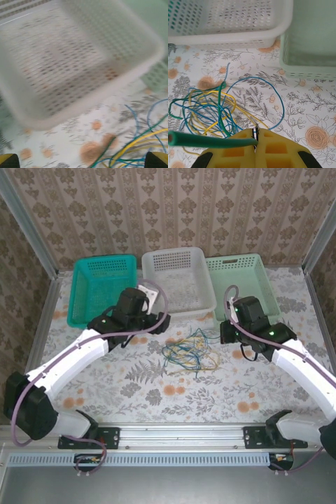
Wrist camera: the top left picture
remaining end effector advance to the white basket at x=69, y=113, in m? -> I'd say 0.112m.
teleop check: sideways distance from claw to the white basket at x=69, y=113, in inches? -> Best guess: 0.6in to the left.
